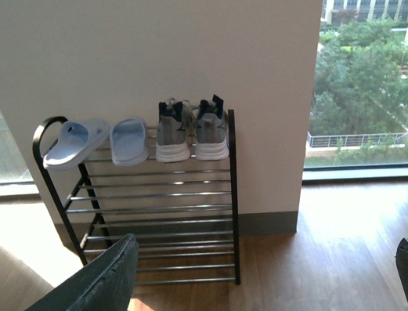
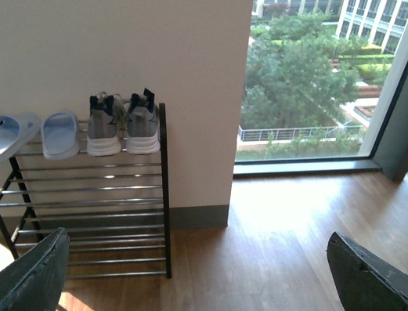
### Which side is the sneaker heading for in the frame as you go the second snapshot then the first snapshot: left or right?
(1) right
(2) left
1

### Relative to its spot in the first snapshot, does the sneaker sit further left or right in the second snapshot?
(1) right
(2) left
2

